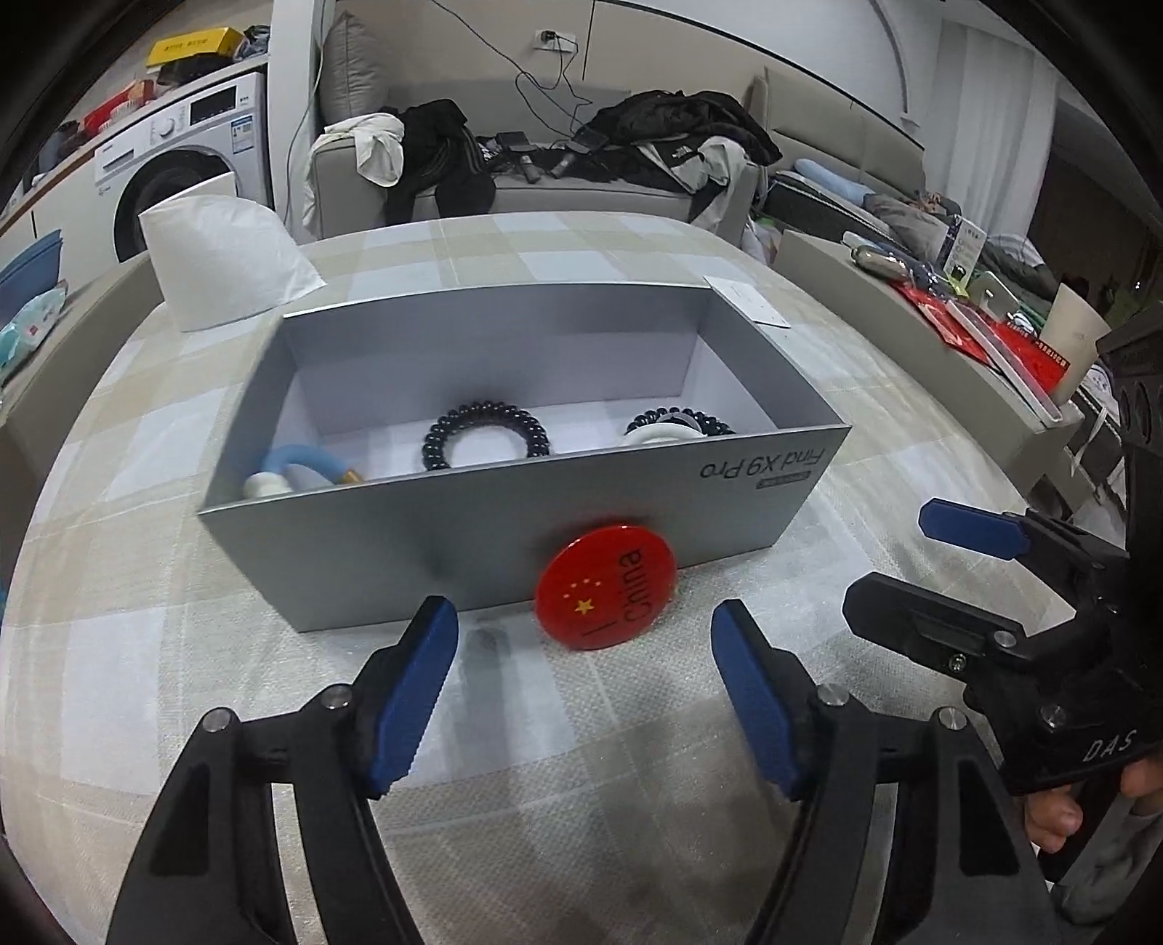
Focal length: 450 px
**Which way should the white paper slip slide to reach the nearer side edge of the photo, left or right?**
right

**Compared with the left side of the image, does the right side show more or less of the white paper slip?**
more

**Which would a lidar pulse from the camera bounce back from sooner: the white paper slip or the red round badge?**
the red round badge

